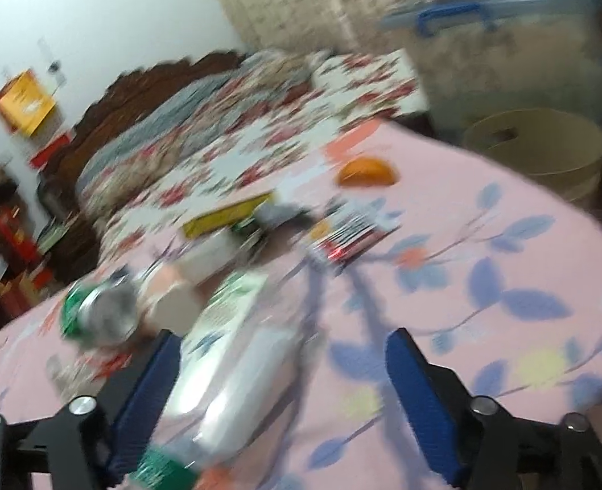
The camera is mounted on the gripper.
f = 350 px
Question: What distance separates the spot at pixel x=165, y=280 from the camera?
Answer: 13.8in

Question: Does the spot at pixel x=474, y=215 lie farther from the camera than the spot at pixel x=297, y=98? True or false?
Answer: False

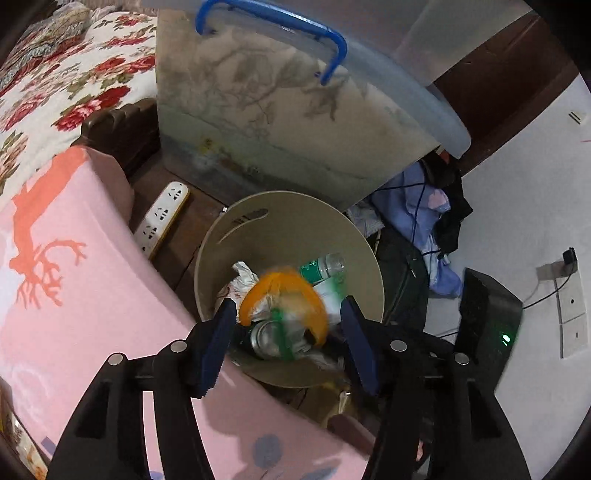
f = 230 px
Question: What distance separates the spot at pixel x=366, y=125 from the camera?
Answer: 8.2in

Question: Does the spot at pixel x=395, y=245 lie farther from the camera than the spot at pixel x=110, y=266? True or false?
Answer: True

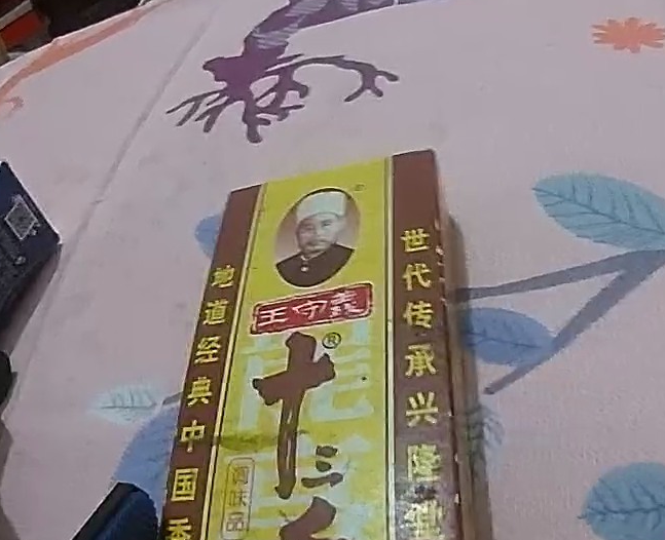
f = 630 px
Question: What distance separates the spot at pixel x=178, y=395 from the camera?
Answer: 6.7in

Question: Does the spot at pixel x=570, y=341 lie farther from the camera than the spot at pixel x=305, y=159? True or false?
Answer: False

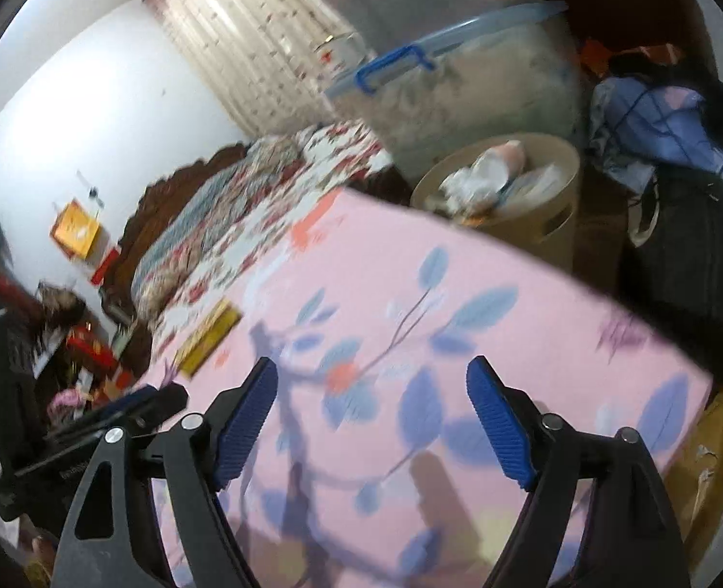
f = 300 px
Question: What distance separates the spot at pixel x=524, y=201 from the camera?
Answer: 9.9in

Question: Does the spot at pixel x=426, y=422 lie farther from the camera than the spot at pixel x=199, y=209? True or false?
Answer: False

